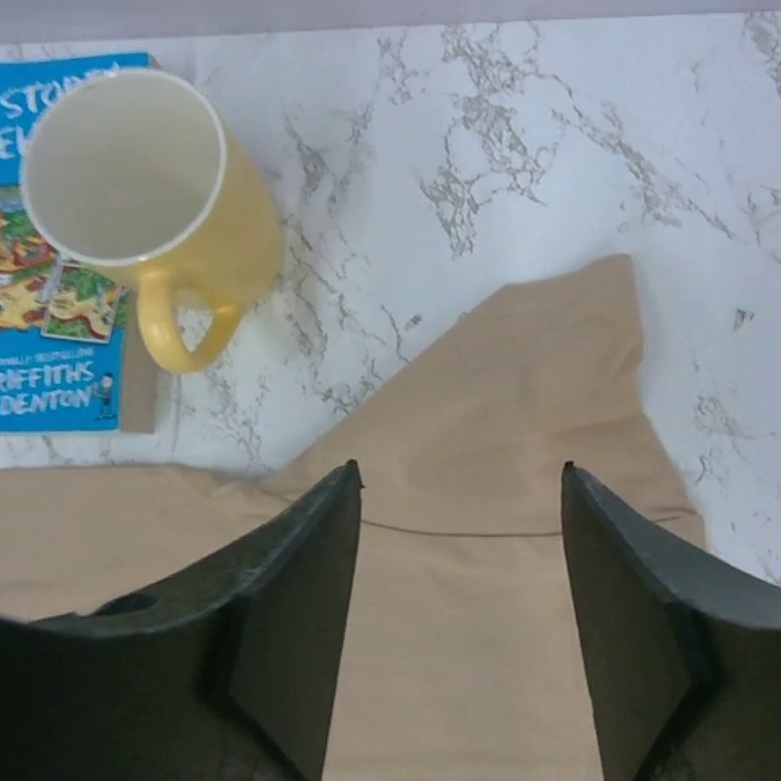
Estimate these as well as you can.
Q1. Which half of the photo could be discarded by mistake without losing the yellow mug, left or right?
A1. right

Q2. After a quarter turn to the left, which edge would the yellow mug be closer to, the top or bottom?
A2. bottom

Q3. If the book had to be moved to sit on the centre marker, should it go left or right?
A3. right

